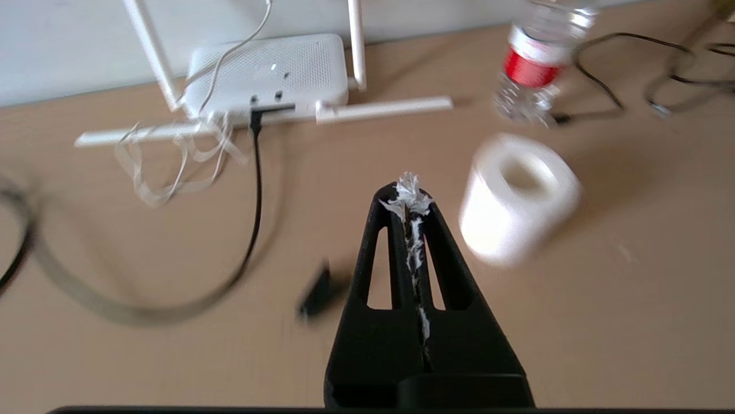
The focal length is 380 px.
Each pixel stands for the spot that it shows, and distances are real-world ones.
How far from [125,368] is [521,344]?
1.240ft

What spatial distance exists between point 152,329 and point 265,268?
0.412 feet

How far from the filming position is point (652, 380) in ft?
1.048

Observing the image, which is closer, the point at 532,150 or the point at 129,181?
the point at 532,150

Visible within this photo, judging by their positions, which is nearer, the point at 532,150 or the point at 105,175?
the point at 532,150

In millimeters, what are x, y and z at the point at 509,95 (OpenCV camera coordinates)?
(170, -133, 451)

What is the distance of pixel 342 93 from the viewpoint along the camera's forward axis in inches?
18.96

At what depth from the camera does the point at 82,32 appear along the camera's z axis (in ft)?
1.604

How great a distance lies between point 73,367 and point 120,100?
37.5cm

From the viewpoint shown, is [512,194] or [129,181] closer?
[512,194]

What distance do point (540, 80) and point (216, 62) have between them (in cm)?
41.3

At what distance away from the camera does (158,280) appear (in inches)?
15.99

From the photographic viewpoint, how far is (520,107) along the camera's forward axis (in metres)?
0.456

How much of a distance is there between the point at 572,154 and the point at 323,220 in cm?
30.7

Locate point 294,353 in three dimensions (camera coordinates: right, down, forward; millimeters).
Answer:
(-69, 138, 356)

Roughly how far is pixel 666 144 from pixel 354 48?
397 millimetres

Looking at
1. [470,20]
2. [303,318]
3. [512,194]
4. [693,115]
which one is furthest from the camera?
[470,20]

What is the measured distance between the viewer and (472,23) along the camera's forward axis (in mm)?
586

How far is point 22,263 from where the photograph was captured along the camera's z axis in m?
0.431

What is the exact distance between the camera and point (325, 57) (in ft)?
1.668

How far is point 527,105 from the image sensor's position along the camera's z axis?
1.482 feet

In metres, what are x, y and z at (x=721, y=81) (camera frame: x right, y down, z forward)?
(0.468, -0.166, 0.494)

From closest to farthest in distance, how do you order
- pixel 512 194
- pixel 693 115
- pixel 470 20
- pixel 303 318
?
pixel 512 194 < pixel 303 318 < pixel 693 115 < pixel 470 20
